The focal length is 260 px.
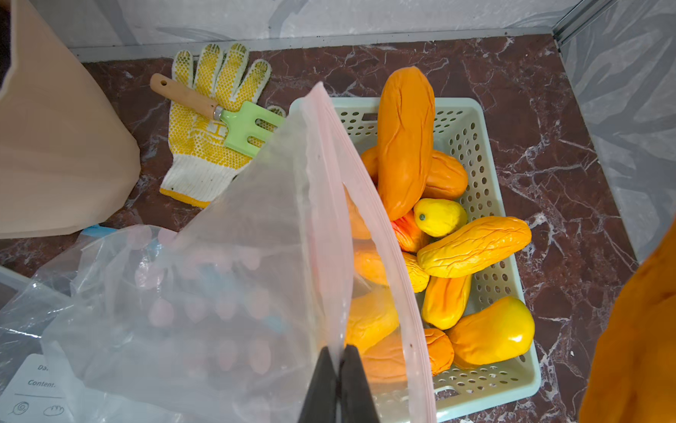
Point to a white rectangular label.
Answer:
(36, 390)

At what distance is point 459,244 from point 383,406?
0.181 metres

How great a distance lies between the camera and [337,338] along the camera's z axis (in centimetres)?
8.4

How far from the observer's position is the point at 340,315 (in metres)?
0.085

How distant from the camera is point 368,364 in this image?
26.3 cm

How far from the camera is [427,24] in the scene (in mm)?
472

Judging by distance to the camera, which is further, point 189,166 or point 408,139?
point 189,166

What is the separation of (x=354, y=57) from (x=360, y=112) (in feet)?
0.504

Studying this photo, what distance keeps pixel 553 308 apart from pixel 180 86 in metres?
0.620

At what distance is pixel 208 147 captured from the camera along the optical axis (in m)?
0.341

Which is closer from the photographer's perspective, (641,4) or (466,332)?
(466,332)

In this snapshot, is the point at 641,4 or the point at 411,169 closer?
the point at 411,169

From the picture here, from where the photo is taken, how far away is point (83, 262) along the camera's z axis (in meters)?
0.295

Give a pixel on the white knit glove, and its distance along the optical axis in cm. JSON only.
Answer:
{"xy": [210, 118], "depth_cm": 34.0}

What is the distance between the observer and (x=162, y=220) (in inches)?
12.64

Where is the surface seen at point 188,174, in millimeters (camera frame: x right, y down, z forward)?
(-187, -43, 322)

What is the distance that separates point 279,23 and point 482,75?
361 millimetres

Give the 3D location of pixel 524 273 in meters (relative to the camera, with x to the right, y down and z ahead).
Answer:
(0.296, 0.092, 0.402)

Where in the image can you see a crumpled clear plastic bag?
(11,342)

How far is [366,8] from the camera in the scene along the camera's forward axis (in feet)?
1.360
